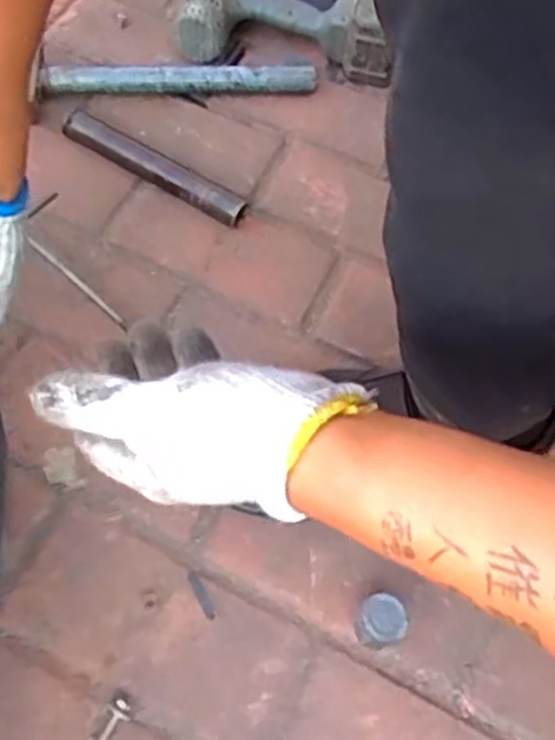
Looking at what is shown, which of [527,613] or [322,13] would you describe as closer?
[527,613]

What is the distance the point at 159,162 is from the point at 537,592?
0.520 meters

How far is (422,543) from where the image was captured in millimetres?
314

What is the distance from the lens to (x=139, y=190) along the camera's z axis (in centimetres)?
72.3

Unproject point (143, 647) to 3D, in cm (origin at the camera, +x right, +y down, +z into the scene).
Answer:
(-9.1, 18.1, 55.2)

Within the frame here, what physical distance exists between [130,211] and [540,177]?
1.551ft

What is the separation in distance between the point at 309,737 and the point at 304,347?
282 mm

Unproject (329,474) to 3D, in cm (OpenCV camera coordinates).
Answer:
(2.0, 4.0, 32.8)

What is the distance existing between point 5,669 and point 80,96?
0.511 m

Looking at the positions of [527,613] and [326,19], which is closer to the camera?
[527,613]

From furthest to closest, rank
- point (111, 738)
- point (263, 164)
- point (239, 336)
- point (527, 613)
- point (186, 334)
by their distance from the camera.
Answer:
point (263, 164)
point (239, 336)
point (111, 738)
point (186, 334)
point (527, 613)

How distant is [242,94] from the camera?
30.49 inches

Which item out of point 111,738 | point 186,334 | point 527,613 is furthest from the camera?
point 111,738

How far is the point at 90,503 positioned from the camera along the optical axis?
59.1cm

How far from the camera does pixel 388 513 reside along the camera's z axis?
12.55 inches

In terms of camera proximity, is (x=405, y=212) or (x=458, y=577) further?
(x=405, y=212)

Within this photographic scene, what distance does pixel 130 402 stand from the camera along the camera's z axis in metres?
0.354

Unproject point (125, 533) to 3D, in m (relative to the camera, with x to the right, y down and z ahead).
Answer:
(-0.110, 0.114, 0.584)

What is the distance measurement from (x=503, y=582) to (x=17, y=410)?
425 millimetres

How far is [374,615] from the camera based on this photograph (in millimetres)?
542

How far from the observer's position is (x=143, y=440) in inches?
14.07

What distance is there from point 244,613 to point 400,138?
14.05 inches

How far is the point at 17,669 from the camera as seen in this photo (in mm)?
543
